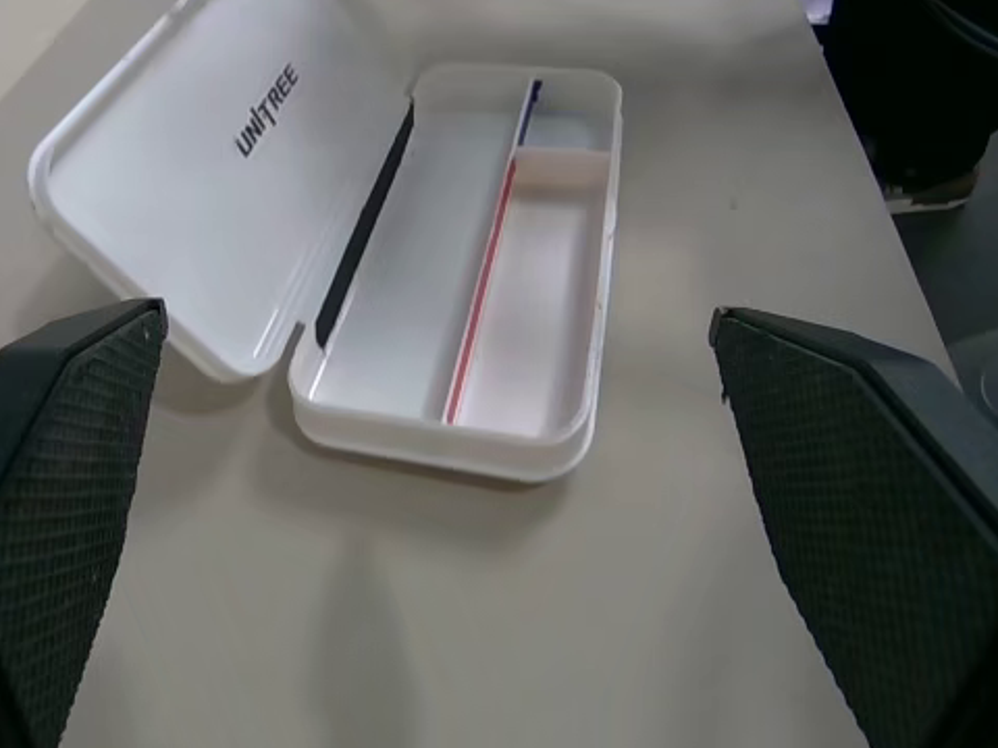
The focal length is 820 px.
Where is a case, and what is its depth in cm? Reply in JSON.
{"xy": [265, 173], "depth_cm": 25.4}
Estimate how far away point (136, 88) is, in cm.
21.9
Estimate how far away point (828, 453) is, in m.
0.077
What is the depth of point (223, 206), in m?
0.238
